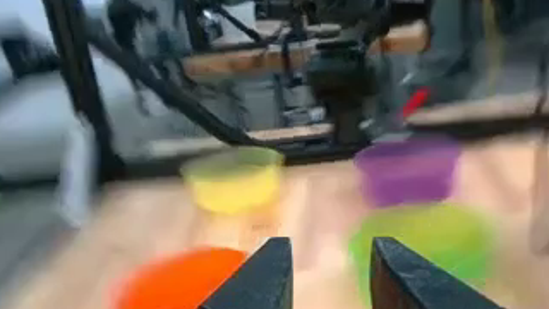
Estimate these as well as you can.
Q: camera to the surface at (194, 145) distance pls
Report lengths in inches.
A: 35.0 inches.
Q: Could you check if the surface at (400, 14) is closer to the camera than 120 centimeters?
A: Yes.
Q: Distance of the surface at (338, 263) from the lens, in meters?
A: Depth: 0.517 meters.
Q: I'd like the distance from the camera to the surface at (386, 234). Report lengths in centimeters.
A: Somewhere near 51.4 centimeters.
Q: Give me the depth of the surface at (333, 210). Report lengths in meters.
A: Estimated at 0.630 meters.
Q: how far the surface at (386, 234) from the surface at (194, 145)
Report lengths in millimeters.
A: Roughly 449 millimeters in a straight line.
